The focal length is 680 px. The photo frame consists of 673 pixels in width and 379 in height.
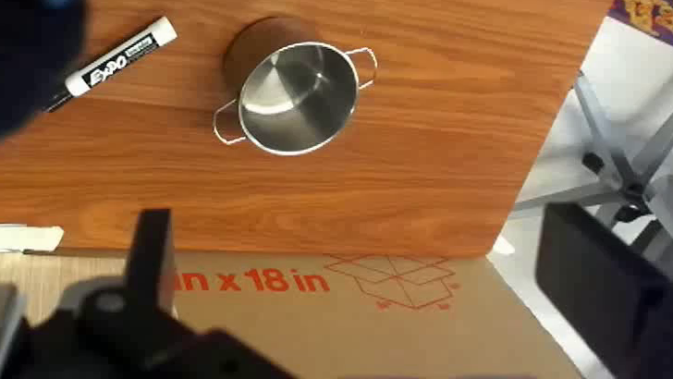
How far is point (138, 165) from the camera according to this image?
0.566 m

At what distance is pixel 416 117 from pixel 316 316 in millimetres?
206

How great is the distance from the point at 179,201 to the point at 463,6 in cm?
30.1

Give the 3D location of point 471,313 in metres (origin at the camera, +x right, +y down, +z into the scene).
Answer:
(0.130, 0.122, 0.703)

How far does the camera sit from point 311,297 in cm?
64.7

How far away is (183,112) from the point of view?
0.555 metres

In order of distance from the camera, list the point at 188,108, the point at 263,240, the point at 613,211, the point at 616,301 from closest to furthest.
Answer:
the point at 616,301
the point at 188,108
the point at 263,240
the point at 613,211

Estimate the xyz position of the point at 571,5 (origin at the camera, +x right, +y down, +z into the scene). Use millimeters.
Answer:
(209, -167, 639)

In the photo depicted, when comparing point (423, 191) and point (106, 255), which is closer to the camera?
point (106, 255)

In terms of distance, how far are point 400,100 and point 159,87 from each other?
0.727ft

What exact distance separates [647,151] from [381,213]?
4.499 ft

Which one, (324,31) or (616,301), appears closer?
(616,301)

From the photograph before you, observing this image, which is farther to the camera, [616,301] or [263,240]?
[263,240]

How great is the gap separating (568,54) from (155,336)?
24.97 inches

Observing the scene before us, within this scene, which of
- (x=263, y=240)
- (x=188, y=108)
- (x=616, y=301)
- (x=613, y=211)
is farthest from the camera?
(x=613, y=211)

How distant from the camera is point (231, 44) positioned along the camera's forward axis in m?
0.538

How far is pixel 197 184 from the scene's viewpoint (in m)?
0.598

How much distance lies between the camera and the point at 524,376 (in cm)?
65.7

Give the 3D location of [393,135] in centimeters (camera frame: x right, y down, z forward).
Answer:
(5.2, -5.1, 64.6)

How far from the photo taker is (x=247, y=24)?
534 millimetres

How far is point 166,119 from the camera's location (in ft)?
1.814

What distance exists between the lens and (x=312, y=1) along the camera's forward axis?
54.3 cm

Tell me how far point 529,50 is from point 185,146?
0.328 metres
